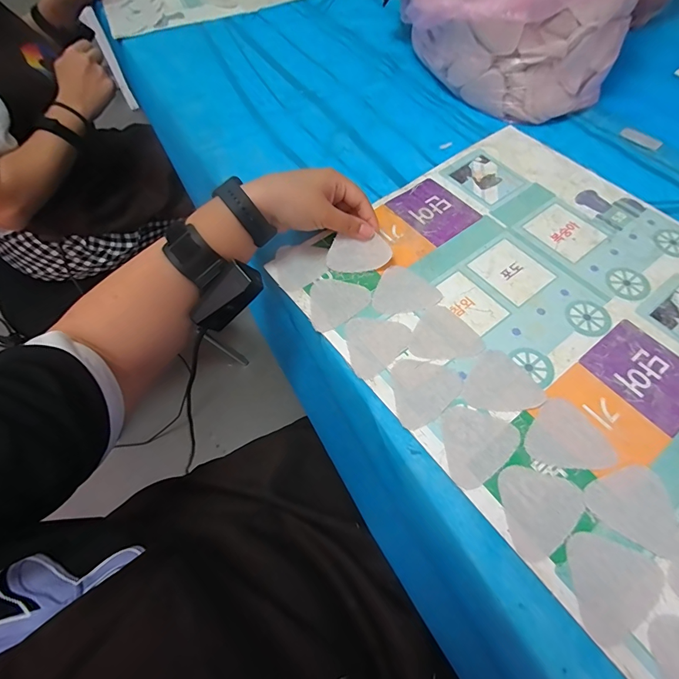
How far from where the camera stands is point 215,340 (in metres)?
1.16

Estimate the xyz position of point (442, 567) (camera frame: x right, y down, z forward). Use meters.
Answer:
(0.081, 0.179, 0.302)

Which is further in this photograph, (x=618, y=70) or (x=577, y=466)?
(x=618, y=70)

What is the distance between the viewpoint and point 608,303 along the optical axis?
36.6 cm

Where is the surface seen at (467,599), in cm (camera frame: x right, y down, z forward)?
(9.5, 19.2, 28.4)

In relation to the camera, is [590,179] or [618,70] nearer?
[590,179]

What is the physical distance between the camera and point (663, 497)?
281 millimetres

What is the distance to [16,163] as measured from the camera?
0.60 m

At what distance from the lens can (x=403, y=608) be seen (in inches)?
14.05

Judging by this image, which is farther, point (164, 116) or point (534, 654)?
point (164, 116)

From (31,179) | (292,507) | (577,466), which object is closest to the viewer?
(577,466)

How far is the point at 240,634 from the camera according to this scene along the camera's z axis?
269mm

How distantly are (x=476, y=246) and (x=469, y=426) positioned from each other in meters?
0.20

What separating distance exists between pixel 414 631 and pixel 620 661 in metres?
0.16

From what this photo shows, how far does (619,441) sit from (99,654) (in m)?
0.37

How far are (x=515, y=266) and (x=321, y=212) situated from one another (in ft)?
0.67

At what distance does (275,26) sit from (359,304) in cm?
65.0

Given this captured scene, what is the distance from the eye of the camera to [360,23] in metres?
0.69

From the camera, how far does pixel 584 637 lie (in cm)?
24.2

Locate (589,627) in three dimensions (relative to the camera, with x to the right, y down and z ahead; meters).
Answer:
(0.159, 0.184, 0.245)

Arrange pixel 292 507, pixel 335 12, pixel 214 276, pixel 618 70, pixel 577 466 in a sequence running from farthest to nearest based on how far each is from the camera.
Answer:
pixel 335 12 > pixel 618 70 > pixel 292 507 > pixel 214 276 > pixel 577 466

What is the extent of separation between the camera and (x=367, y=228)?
38.6 cm

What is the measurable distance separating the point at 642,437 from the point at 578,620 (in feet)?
0.47
